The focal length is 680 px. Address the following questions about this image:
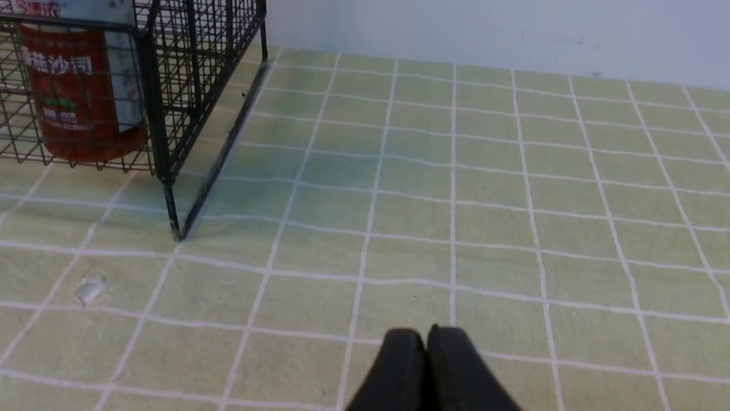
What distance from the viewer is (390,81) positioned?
54.0 centimetres

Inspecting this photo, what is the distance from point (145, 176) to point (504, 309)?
0.232m

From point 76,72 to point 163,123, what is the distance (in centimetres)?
4.4

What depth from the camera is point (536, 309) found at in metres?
0.349

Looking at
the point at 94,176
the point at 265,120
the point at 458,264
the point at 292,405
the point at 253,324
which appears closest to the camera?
the point at 292,405

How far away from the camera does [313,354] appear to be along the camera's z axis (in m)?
0.321

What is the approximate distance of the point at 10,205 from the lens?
40.0 centimetres

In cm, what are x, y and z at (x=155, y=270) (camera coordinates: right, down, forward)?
(-10.9, 3.4, 36.2)

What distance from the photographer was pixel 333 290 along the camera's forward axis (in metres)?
0.355

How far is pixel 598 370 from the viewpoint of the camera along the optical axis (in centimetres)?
31.7

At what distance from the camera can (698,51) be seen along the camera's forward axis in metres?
0.541

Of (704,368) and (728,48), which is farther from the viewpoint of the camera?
(728,48)

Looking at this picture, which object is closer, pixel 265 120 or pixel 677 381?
pixel 677 381

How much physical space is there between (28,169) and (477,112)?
0.997 ft

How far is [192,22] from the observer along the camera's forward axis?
36.4cm

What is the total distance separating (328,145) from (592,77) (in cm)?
24.5

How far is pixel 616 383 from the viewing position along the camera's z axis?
31.2 centimetres

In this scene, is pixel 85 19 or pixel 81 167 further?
pixel 81 167

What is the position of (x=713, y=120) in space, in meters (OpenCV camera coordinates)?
(0.268, -0.065, 0.512)

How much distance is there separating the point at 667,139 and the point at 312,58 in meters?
0.285

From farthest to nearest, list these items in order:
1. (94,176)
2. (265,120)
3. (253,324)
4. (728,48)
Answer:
(728,48) > (265,120) > (94,176) > (253,324)

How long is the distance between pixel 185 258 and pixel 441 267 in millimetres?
138

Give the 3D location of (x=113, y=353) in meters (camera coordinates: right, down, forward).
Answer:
(-0.114, 0.067, 0.318)
